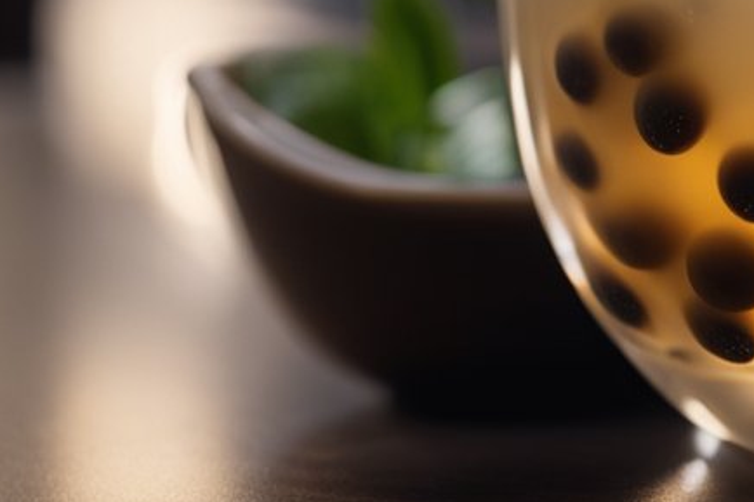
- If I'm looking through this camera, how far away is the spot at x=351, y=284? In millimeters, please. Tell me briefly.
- 413 millimetres from the camera.
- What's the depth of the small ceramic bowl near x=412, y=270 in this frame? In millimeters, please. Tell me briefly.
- Around 411 millimetres.
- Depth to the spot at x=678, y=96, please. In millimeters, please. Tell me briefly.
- Approximately 373 millimetres.
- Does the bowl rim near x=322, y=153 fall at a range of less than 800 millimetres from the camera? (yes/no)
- Yes.
